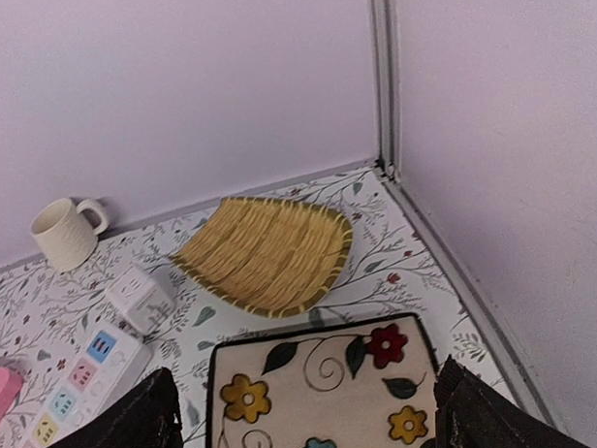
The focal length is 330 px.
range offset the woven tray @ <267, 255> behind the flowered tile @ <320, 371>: 5 inches.
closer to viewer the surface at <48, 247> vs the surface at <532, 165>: The surface at <532, 165>.
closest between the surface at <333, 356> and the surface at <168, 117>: The surface at <333, 356>.
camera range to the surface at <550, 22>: 6 inches.
